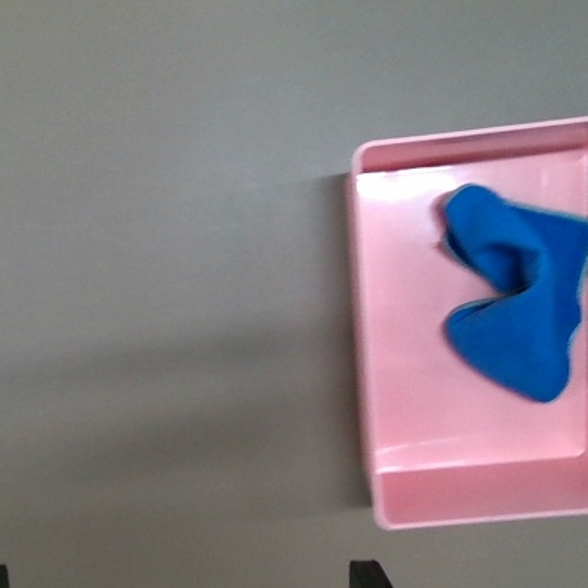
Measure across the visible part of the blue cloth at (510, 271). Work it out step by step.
Physical size ≈ 16.1 cm
Edges: (488, 377), (524, 206)
Apparent size = √((524 − 488)² + (377 − 206)²) = 175 px
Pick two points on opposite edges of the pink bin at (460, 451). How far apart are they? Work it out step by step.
Physical size ≈ 32.7 cm
Edges: (512, 128), (534, 515)
Apparent size = √((534 − 512)² + (515 − 128)²) = 388 px
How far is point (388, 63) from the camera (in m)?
0.52
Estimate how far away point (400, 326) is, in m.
0.56
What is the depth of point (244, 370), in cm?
58.1
